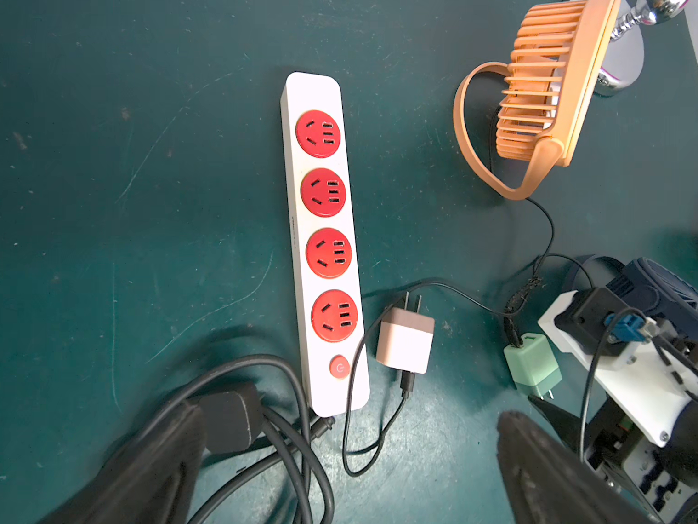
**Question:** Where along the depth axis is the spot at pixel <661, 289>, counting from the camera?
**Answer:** about 281 mm

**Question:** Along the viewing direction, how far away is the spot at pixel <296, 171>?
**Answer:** about 232 mm

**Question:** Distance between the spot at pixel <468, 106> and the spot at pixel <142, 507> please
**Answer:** about 378 mm

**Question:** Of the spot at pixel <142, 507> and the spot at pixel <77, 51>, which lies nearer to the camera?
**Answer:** the spot at pixel <142, 507>

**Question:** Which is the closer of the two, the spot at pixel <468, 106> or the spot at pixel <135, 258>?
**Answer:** the spot at pixel <135, 258>

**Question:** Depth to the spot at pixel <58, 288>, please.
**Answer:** about 200 mm

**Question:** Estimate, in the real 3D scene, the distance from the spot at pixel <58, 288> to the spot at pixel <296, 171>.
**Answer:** about 170 mm

